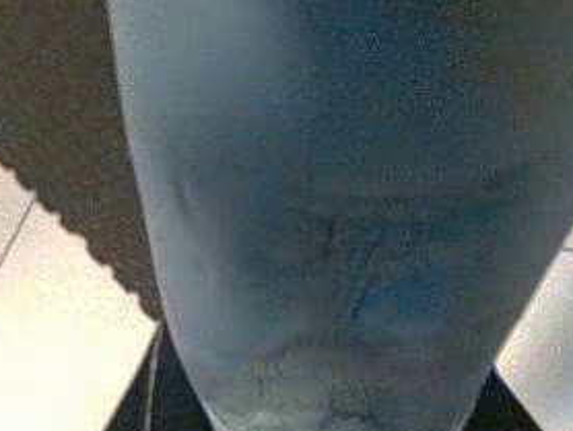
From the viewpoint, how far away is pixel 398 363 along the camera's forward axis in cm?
6.0

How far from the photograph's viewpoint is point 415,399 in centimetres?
6.3

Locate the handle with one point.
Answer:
(295, 133)

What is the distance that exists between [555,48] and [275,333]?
0.089ft

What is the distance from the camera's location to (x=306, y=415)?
0.210 ft

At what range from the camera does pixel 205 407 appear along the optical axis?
0.069 m

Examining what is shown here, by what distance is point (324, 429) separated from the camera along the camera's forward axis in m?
0.065

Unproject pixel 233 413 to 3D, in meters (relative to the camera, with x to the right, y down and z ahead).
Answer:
(-0.004, 0.016, 0.066)

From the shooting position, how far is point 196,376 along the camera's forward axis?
0.066 m

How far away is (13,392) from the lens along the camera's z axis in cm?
90.1

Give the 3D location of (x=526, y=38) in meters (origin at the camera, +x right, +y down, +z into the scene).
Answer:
(0.016, -0.012, 0.058)

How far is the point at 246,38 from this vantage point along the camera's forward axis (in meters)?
0.057
